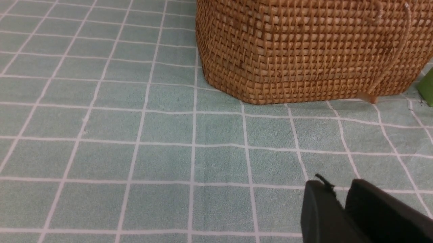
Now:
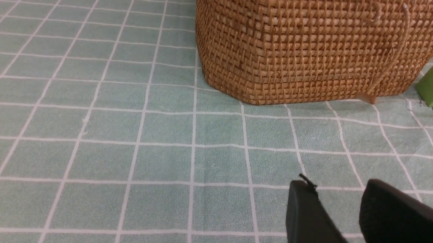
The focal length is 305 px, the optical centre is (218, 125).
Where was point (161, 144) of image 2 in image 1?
[161, 144]
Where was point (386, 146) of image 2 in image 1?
[387, 146]
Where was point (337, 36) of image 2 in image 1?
[338, 35]
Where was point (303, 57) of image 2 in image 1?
[303, 56]
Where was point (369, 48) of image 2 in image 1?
[370, 47]
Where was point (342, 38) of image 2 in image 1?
[343, 37]
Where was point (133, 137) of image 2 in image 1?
[133, 137]
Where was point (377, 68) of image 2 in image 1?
[378, 68]
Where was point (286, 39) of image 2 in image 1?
[287, 39]
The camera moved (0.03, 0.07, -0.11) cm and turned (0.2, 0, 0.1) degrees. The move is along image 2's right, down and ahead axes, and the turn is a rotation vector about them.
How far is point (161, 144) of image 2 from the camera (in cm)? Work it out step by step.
Same point in image 1: (161, 144)
Lens distortion: small
Without the rotation = (161, 144) rotated by (-0.2, 0, -0.1) degrees = (161, 145)
Shift in y = 145 - 144 = 1 px, too small to triangulate
Depth ≈ 26.1 cm
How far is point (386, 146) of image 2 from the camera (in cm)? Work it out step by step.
Same point in image 1: (387, 146)
Lens distortion: small
Without the rotation = (387, 146) rotated by (-0.2, 0, -0.1) degrees = (387, 147)
Shift in x = 387 - 386 = 1 px, too small to triangulate
Depth ≈ 29.6 cm
